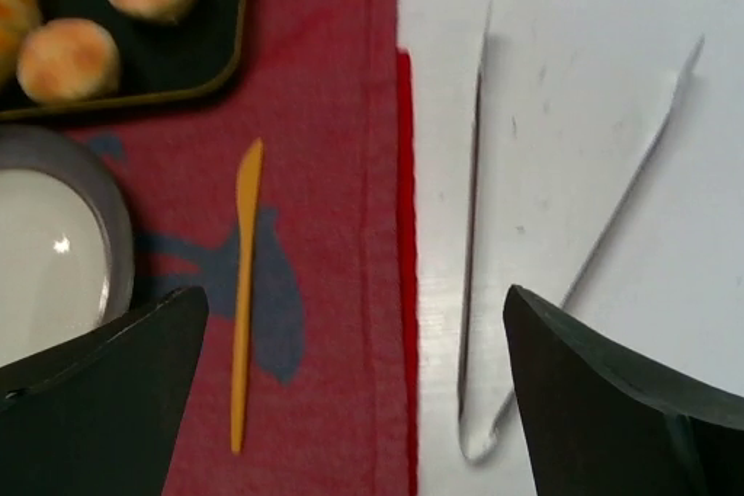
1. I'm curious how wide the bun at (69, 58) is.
2.5 inches
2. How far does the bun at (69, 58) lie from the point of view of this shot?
14.4 inches
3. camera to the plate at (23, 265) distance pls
14.0 inches
